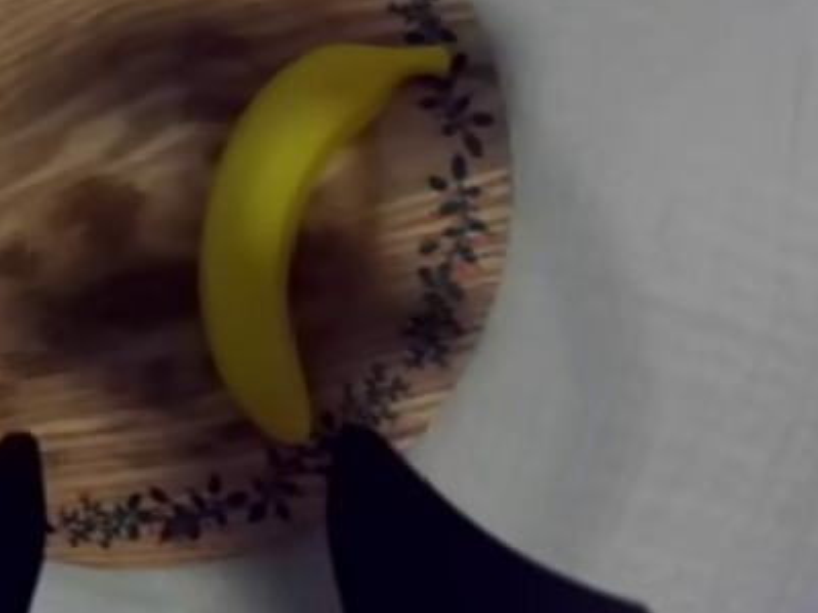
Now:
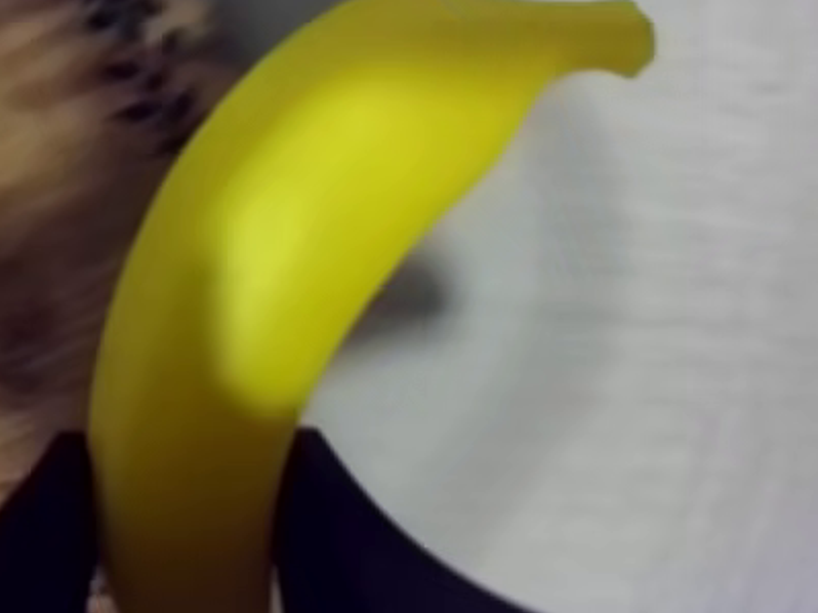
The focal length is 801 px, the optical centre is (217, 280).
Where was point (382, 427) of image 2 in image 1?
[548, 378]
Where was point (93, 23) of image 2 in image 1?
[411, 38]
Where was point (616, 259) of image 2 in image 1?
[727, 287]
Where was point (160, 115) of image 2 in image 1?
[446, 110]
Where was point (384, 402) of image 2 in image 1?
[553, 359]
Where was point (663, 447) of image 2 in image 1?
[744, 448]
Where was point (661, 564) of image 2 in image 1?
[729, 554]
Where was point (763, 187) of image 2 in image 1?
out of view
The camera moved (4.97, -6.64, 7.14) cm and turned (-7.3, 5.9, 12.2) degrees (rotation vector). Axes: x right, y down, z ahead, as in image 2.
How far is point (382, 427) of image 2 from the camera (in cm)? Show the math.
Same point in image 1: (548, 378)
Lens distortion: too large to triangulate
Estimated depth ≈ 22.6 cm
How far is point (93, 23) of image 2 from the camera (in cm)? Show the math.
Same point in image 1: (411, 38)
Lens distortion: too large to triangulate
Estimated depth ≈ 19.1 cm
